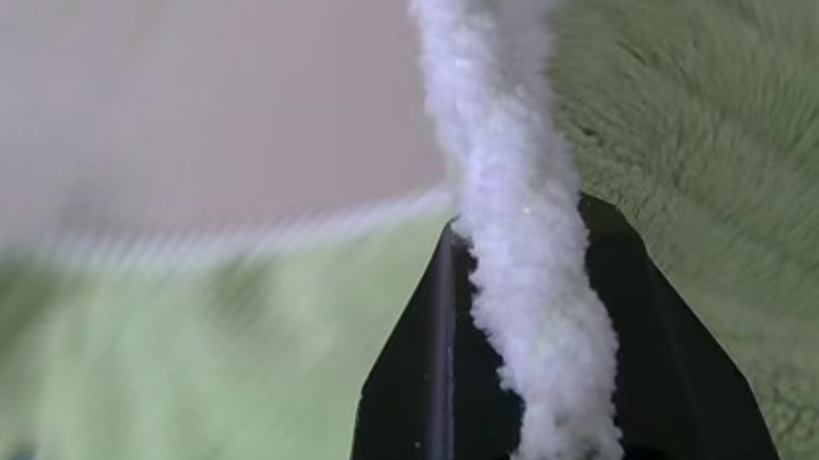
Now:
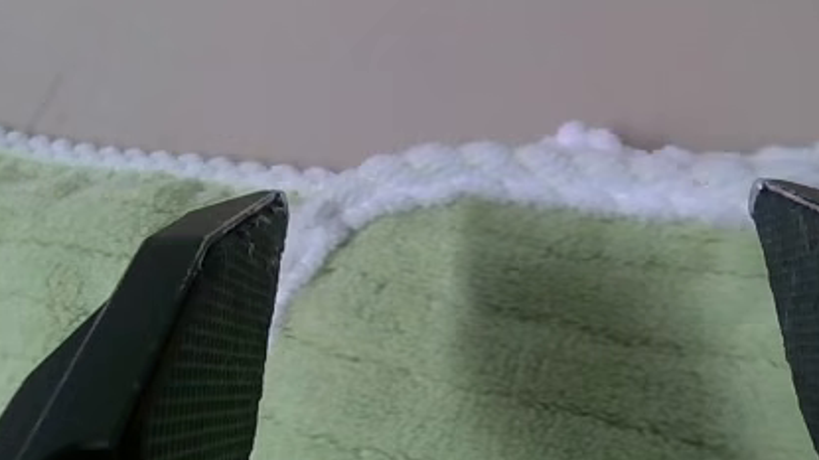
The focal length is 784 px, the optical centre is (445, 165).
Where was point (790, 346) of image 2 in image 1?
on the gripper
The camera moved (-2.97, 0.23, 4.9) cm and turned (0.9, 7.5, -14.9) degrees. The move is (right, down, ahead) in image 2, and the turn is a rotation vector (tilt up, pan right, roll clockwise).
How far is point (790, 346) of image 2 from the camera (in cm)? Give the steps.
Same point in image 1: it moves with the camera, so can't triangulate
Depth ≈ 8.8 cm
